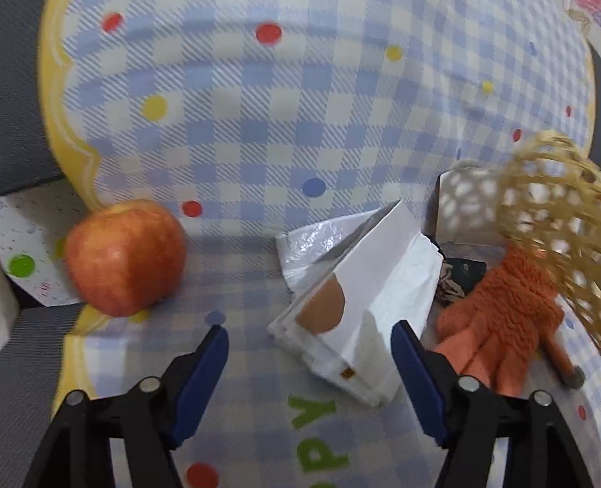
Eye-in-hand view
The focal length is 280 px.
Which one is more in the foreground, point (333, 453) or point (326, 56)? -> The nearer one is point (333, 453).
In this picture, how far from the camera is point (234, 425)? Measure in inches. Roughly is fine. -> Somewhere near 4 inches.
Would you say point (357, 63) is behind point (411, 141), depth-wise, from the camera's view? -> no
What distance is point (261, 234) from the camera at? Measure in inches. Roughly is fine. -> Point (261, 234) sits about 8 inches away.
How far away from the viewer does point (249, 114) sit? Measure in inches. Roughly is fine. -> I'd say 5 inches.
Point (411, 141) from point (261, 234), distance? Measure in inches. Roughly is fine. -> The distance is about 5 inches.
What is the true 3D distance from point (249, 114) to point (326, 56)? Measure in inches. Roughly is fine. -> Just about 2 inches.
